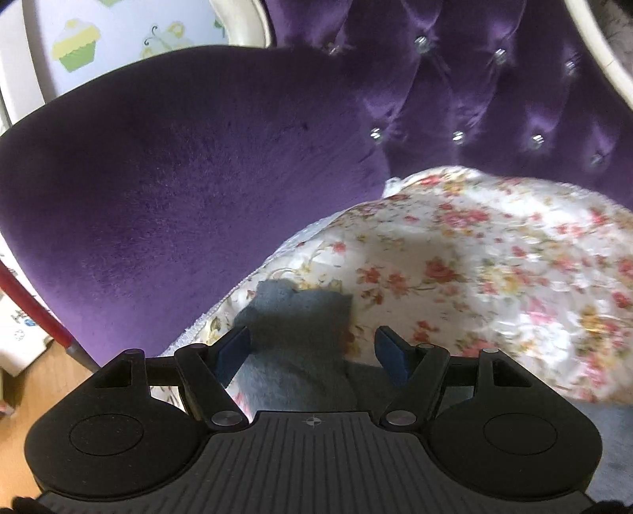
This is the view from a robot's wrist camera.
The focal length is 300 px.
Query: At what distance from the camera does point <495, 368> appear? [mm] Digits only.
Result: 82
Query: Give the depth of point <150, 239> relative to the camera. [mm] Digits only.
Result: 170
Query: Is distance camera to point <247, 107> smaller than 100 millimetres?
Result: No
Query: What distance is point <423, 193> from the camera at? [mm] Digits only.
Result: 286
Query: What's the range from the camera to point <334, 61>? [mm] Digits only.
Result: 245
